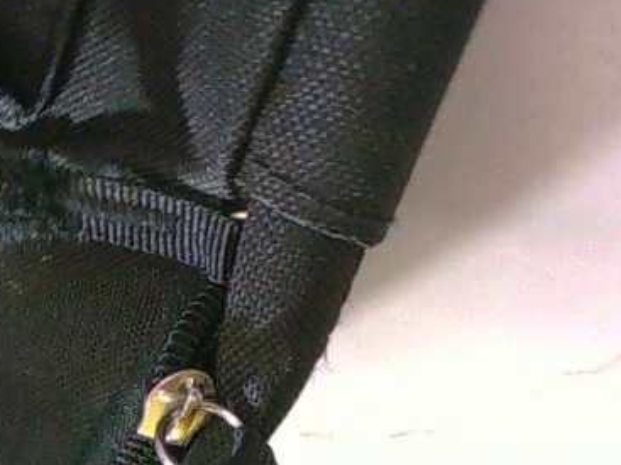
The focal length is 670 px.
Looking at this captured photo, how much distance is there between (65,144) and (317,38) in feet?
0.186

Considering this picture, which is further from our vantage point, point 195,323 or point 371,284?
point 371,284

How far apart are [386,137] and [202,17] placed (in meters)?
0.040

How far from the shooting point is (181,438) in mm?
102

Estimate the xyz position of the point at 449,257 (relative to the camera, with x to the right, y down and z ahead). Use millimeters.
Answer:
(30, 6, 146)

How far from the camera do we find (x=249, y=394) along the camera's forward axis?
0.346 feet

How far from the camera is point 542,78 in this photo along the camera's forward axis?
0.136 metres

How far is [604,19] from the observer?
132mm

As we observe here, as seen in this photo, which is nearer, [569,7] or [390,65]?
[390,65]

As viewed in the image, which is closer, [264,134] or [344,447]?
[264,134]

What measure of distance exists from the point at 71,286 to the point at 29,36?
0.049 metres

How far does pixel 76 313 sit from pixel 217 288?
0.111ft

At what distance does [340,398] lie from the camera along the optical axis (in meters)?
0.157

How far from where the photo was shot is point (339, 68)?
0.101 metres

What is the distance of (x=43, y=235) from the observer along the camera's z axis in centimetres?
13.4

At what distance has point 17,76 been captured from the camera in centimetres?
12.9

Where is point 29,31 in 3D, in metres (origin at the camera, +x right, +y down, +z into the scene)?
(-0.054, -0.039, 0.128)

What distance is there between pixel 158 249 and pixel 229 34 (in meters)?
0.041

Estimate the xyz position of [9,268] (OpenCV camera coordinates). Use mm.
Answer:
(-64, 7, 137)

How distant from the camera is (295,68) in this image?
0.105m

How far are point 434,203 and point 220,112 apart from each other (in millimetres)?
54
